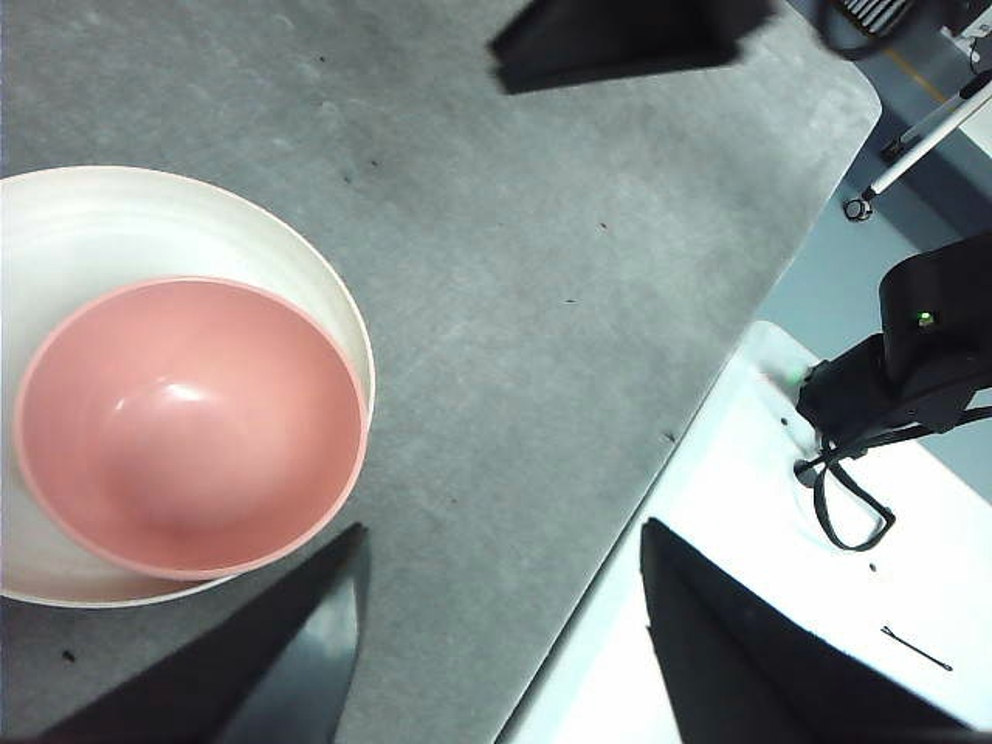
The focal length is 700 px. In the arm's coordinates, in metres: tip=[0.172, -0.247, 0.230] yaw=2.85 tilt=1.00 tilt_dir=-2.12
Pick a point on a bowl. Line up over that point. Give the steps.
Bowl: pixel (191, 411)
Spot straight below the gripper: (319, 719)
Error right in the picture ≈ -0.075 m
Error up in the picture ≈ 0.113 m
Picture right, in the arm's axes = (cos(yaw), sin(yaw)) = (cos(2.85), sin(2.85)) = (-0.958, 0.287)
Picture up, in the arm's axes = (-sin(yaw), cos(yaw)) = (-0.287, -0.958)
Move = error right * picture right + error up * picture up = -0.075 * (-0.958, 0.287) + 0.113 * (-0.287, -0.958) = (0.039, -0.130) m
Goal = tip + move = (0.172, -0.247) + (0.039, -0.130) = (0.211, -0.377) m
Length of the move = sqrt(0.039^2 + (-0.130)^2) = 0.136 m
Lined up before the move (within 0.02 m)? 0.136 >= 0.02, so no
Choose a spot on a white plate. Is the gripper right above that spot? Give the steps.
White plate: pixel (87, 231)
Spot straight below the gripper: (319, 719)
Error right in the picture ≈ -0.127 m
Error up in the picture ≈ 0.165 m
Picture right, in the arm's axes = (cos(yaw), sin(yaw)) = (cos(2.85), sin(2.85)) = (-0.958, 0.287)
Picture up, in the arm's axes = (-sin(yaw), cos(yaw)) = (-0.287, -0.958)
Move = error right * picture right + error up * picture up = -0.127 * (-0.958, 0.287) + 0.165 * (-0.287, -0.958) = (0.074, -0.195) m
Goal = tip + move = (0.172, -0.247) + (0.074, -0.195) = (0.246, -0.442) m
Length of the move = sqrt(0.074^2 + (-0.195)^2) = 0.209 m
Lined up (within 0.02 m)? 0.209 >= 0.02, so no
